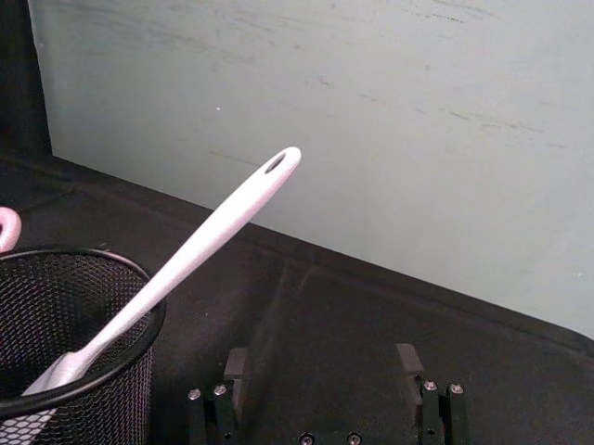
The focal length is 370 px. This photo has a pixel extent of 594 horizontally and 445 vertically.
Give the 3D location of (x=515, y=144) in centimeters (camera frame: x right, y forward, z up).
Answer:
(35.6, 59.0, 12.9)

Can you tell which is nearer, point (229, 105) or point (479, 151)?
point (479, 151)

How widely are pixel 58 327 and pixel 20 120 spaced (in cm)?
79.2

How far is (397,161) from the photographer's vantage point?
2.150 feet

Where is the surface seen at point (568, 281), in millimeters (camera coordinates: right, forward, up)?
(498, 663, -107)

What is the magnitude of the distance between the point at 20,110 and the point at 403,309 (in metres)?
0.859

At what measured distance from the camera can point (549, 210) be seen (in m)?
0.620

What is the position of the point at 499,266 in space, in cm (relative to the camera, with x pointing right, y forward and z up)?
(38.4, 68.7, -8.2)

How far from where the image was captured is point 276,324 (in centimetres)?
30.6

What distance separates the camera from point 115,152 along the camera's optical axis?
0.819 metres

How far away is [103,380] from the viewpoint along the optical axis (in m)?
0.122

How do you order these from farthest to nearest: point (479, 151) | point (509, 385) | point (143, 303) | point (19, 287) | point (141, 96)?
point (141, 96) > point (479, 151) > point (509, 385) > point (19, 287) > point (143, 303)

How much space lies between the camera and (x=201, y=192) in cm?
80.1

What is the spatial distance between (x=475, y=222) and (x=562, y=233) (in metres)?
0.142

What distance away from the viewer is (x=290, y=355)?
28.4 cm

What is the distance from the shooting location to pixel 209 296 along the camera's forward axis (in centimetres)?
31.9

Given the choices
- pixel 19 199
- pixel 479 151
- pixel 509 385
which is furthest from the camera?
pixel 479 151

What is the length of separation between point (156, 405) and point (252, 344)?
0.080 m

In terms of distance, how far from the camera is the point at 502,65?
21.63 inches

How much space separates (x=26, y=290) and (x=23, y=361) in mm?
42

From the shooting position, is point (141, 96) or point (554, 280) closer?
point (554, 280)

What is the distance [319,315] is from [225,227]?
8.19 inches

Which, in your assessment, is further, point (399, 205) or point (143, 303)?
point (399, 205)
